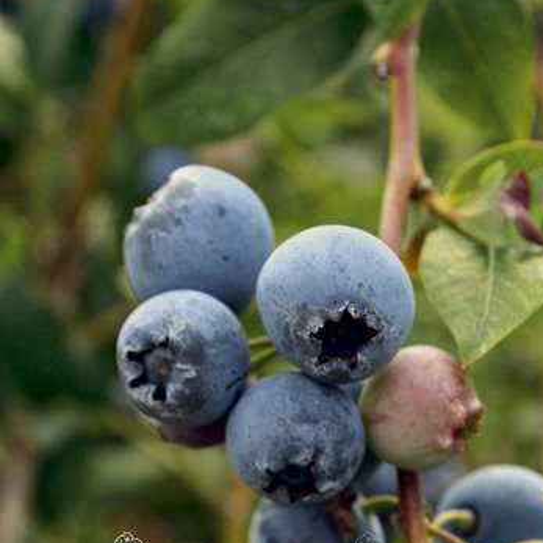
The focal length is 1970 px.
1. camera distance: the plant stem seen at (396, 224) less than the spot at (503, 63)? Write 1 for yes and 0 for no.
1
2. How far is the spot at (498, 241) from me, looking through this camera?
Around 212 mm.
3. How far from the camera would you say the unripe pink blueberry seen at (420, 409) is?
Around 194 mm.
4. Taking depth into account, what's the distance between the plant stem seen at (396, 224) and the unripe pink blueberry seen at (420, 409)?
Around 23 mm.
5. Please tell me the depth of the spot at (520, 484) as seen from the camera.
Around 215 mm.
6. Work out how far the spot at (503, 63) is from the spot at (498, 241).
Around 59 mm.
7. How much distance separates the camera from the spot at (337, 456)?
Around 192 mm.
